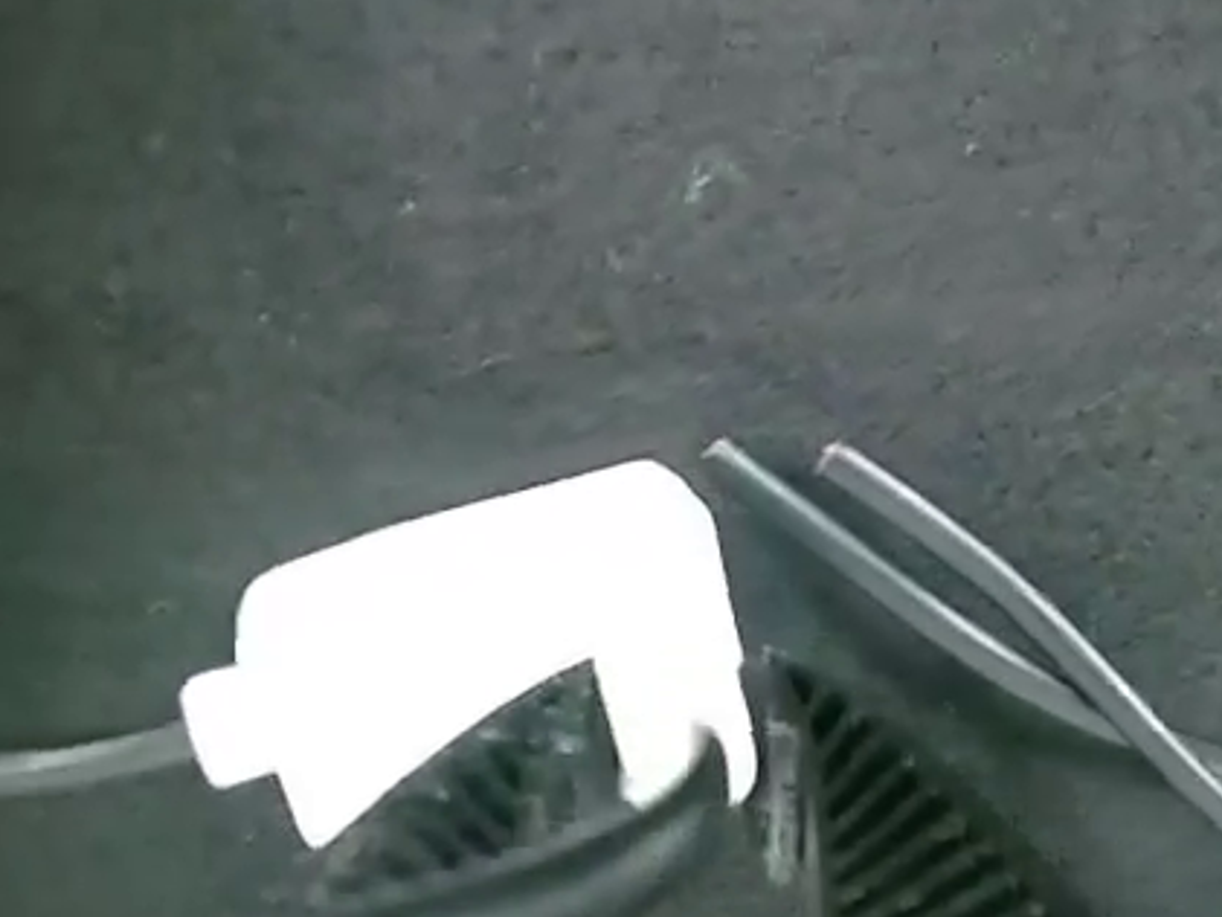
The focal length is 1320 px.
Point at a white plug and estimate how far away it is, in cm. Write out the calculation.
Position in the image: (477, 610)
Edges: (188, 687), (736, 626)
Span in the image = √((736 − 188)² + (687 − 626)²) = 551 px
Actual span ≈ 5.5 cm
Distance from the camera = focal length × actual span / span in the image = 1320 × 5.5 / 551 = 13.2 cm
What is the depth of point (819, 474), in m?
0.137
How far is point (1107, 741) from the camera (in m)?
0.156
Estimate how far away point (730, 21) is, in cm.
12.0
